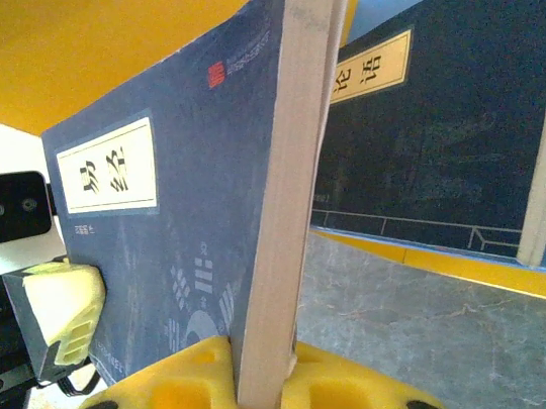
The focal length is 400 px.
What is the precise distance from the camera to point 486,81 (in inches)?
6.72

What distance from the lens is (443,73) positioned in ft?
0.630

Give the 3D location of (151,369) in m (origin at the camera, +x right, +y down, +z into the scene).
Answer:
(-0.023, 0.031, 0.074)

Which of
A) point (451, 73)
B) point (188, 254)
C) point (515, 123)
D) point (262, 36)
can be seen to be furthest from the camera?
point (451, 73)

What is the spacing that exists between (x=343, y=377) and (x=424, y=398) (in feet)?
0.045

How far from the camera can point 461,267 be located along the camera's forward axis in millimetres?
330

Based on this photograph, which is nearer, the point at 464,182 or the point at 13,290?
the point at 464,182

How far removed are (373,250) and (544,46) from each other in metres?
0.232

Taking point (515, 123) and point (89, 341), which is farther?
point (89, 341)

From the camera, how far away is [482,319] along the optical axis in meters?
0.311

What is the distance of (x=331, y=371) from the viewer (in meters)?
0.073

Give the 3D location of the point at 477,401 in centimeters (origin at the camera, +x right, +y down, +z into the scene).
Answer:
(15.2, 14.7, 29.5)

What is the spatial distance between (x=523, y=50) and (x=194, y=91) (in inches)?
5.29

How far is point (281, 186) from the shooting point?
0.067 meters

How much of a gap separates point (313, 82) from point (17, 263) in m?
0.238

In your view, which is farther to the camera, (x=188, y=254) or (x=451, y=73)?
(x=451, y=73)

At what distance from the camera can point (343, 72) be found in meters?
0.273

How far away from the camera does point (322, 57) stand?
0.066 meters

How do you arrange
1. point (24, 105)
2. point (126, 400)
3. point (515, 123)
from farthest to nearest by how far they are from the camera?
point (24, 105) > point (515, 123) > point (126, 400)

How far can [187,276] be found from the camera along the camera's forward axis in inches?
4.71

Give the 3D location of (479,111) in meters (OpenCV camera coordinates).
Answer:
(0.089, -0.040, 0.172)

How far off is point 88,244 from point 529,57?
0.207m

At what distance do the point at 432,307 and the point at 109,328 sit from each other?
277 mm
